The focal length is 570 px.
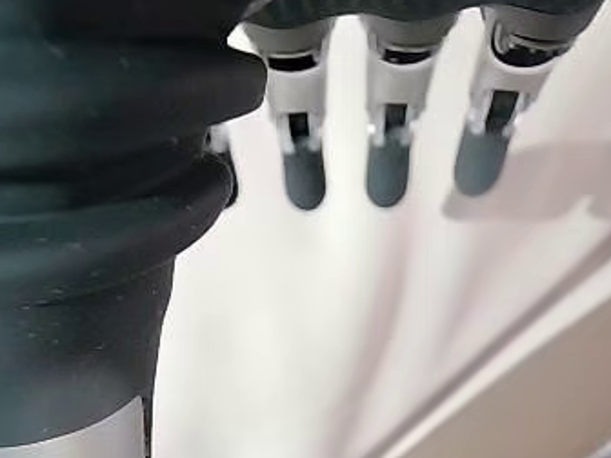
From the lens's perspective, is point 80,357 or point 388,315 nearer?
point 80,357

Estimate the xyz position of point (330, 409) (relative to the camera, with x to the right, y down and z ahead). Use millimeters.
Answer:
(11, 80, 244)

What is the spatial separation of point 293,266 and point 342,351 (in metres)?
0.04

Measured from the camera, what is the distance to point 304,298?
0.756 feet

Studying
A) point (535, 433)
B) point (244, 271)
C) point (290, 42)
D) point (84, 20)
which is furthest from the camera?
point (535, 433)

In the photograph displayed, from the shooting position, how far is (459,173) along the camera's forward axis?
0.544ft

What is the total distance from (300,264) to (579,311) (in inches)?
7.76

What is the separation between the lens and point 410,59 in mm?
136

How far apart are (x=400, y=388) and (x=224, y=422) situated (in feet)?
0.28

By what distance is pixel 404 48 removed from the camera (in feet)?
0.43

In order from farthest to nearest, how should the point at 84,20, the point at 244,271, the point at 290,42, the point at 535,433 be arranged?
the point at 535,433 → the point at 244,271 → the point at 290,42 → the point at 84,20

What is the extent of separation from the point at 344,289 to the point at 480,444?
0.551ft

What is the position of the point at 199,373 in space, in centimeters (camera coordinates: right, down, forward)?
(-4.3, 5.8, 22.3)

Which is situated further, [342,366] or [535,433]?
[535,433]

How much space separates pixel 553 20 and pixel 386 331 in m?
0.15

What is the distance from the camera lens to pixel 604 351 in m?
0.34

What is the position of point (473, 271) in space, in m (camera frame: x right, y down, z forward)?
(0.074, 0.019, 0.251)

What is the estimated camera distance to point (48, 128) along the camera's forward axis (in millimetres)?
46

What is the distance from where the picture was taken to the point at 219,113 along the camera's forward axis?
61mm

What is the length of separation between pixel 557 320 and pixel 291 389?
6.96 inches

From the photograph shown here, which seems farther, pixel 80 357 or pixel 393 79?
pixel 393 79

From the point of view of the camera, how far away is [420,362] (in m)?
0.26

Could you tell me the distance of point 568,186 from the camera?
0.26 metres
